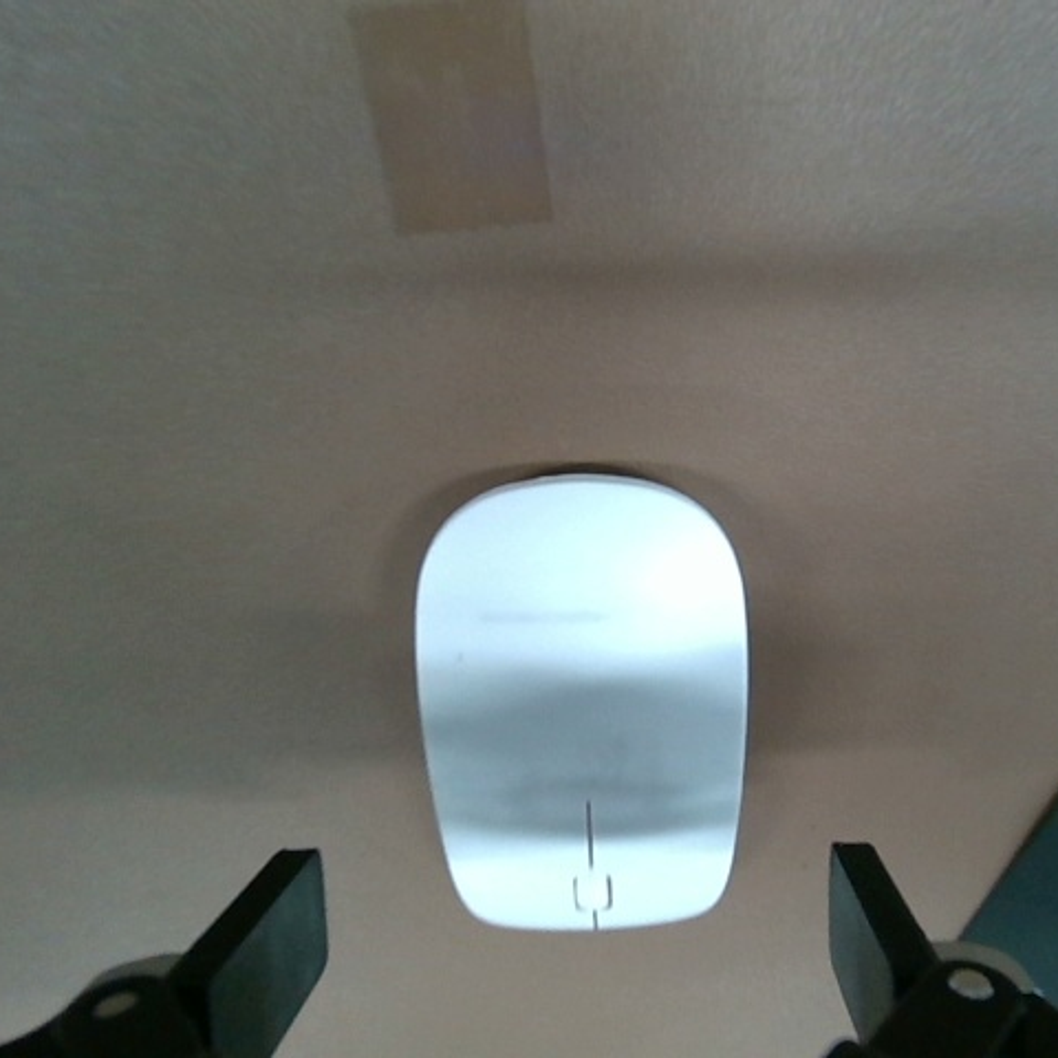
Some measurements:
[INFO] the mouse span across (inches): 2.4
